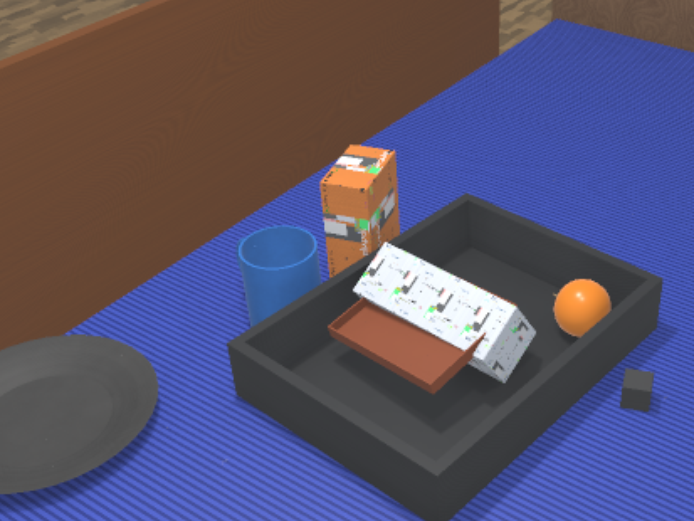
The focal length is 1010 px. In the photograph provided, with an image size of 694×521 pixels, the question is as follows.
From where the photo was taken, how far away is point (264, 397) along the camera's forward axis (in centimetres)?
110.8

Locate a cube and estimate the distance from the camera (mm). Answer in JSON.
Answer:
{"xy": [637, 390], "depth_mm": 1062}

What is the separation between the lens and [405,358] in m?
1.105

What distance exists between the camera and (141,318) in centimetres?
128.4

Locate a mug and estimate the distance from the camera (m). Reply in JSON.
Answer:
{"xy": [278, 281], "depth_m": 1.172}

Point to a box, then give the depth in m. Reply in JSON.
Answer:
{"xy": [447, 308], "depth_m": 1.121}

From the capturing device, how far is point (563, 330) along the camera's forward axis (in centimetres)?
119.6

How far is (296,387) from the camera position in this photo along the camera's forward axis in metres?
1.045

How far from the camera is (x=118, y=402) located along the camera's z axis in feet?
3.781

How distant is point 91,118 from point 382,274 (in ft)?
1.538

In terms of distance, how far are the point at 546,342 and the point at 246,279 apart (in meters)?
0.358

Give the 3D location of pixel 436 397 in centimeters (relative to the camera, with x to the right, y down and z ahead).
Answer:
(9.8, 15.2, 111.9)

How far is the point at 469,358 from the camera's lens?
1.079 m

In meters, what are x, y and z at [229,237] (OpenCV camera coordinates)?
(-0.158, -0.030, 1.418)

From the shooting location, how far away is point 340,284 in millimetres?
1192
